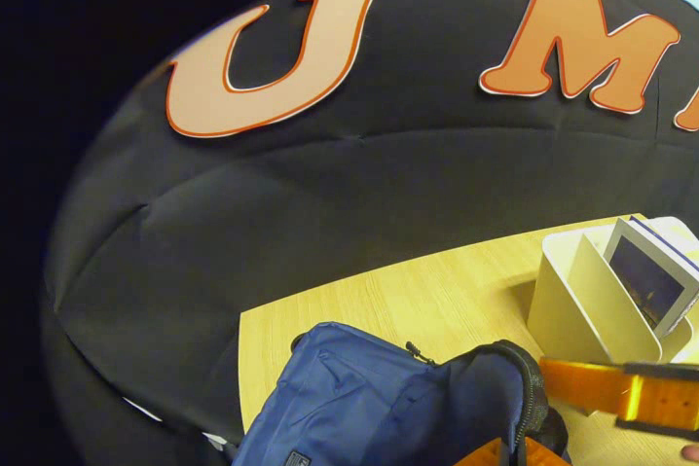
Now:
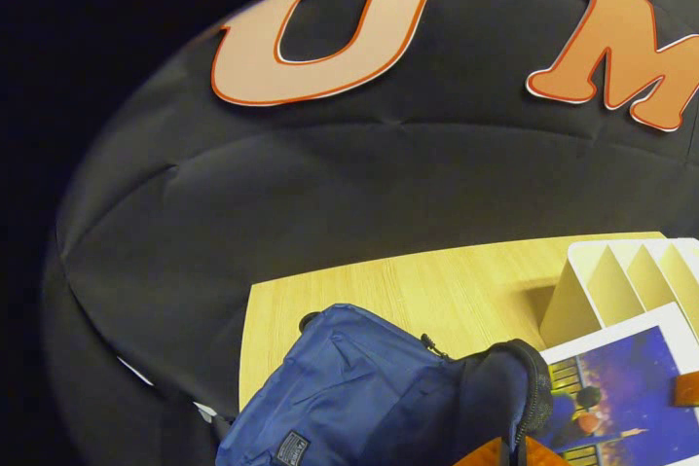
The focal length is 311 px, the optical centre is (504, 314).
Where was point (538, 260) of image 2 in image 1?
[520, 255]
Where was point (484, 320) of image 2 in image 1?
[470, 322]
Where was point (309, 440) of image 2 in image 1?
[310, 457]
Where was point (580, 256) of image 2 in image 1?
[556, 248]
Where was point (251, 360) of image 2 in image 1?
[249, 386]
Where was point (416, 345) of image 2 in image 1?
[401, 355]
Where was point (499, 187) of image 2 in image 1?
[468, 188]
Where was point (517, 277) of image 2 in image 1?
[500, 275]
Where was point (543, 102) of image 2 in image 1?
[500, 99]
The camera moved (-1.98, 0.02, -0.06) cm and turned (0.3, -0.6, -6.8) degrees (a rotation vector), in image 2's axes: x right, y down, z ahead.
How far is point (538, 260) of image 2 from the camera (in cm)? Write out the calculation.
Same point in image 1: (520, 255)
Lens distortion: too large to triangulate
Depth by eye: about 67.6 cm
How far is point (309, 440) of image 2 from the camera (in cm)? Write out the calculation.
Same point in image 1: (310, 457)
Lens distortion: too large to triangulate
Depth by eye: about 27.3 cm
